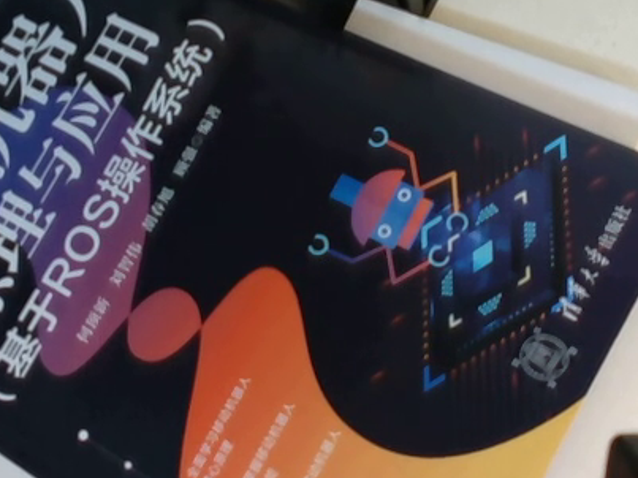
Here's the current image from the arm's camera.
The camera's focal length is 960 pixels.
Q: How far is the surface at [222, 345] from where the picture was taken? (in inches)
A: Depth: 11.5in.
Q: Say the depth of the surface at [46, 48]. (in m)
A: Roughly 0.326m.
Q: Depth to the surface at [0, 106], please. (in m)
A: Its depth is about 0.326m.
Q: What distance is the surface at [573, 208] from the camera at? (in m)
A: Depth: 0.277m.
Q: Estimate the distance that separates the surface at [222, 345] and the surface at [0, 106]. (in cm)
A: 11.6cm or so.
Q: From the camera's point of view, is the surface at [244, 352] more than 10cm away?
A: yep
